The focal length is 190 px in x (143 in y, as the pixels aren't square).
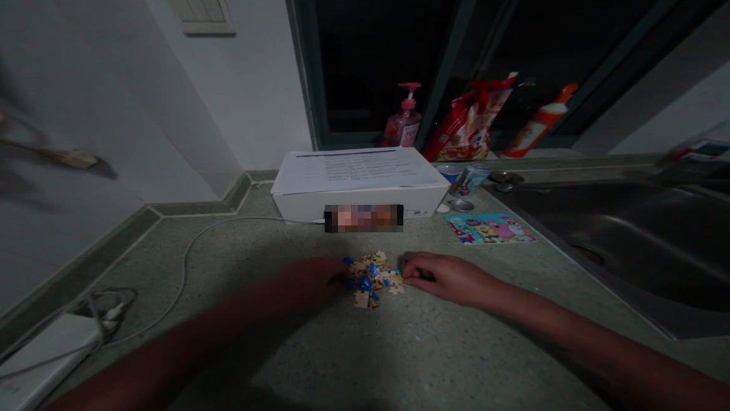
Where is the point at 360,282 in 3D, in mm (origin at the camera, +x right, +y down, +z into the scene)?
(-10, 170, 324)

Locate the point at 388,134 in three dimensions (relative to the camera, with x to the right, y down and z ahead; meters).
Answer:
(0.062, -0.258, 0.542)

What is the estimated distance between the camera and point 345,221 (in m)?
0.401

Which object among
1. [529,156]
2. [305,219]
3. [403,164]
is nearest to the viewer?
[305,219]

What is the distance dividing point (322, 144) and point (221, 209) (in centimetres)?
39.5

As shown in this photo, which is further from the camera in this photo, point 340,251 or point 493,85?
point 493,85

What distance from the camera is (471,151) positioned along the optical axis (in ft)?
1.855

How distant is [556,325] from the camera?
0.775ft

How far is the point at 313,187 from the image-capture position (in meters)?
0.363

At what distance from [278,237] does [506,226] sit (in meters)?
0.506

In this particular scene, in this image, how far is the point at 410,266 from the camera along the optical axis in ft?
1.077

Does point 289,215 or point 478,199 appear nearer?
point 289,215

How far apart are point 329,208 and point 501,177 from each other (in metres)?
0.551

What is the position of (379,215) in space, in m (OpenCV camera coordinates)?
(0.028, 0.028, 0.414)

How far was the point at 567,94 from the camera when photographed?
0.538 metres

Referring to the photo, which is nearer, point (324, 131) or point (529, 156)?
point (324, 131)

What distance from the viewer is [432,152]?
62.5cm

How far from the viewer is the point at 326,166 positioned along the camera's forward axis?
428 mm

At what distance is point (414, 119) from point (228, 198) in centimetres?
56.0

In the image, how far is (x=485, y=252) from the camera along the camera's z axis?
40.3 cm

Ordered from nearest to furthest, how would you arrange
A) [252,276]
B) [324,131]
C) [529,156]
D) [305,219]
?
[252,276] → [305,219] → [324,131] → [529,156]

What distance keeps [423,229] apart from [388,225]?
8.7cm

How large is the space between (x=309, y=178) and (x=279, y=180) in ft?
0.200
